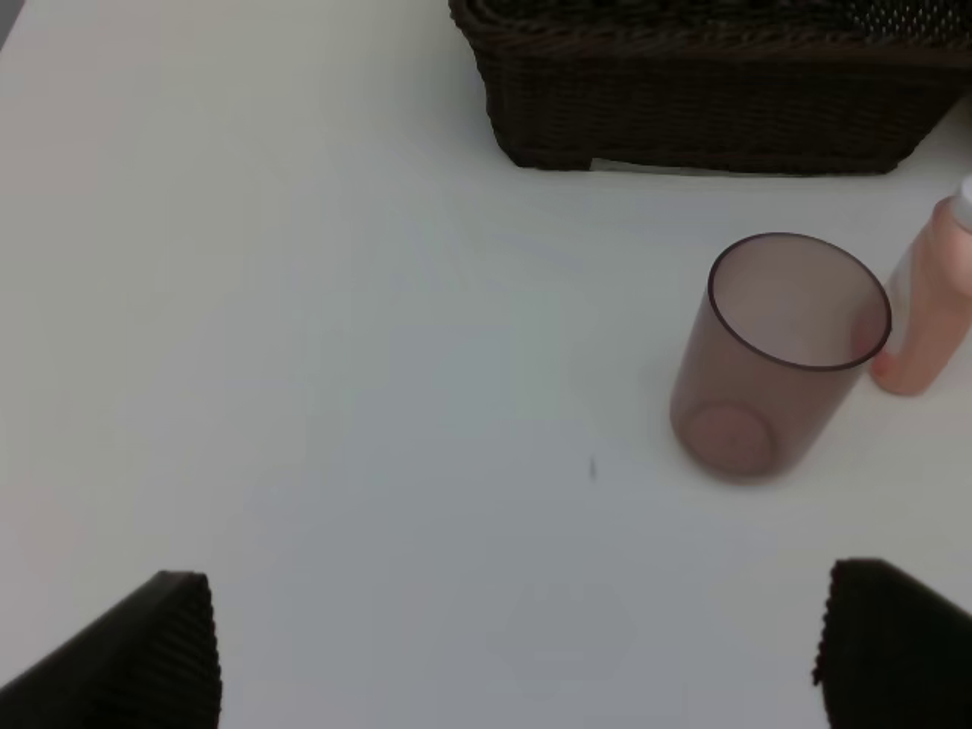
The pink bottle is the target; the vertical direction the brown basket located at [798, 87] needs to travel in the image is down.
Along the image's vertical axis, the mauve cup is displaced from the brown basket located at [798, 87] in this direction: down.
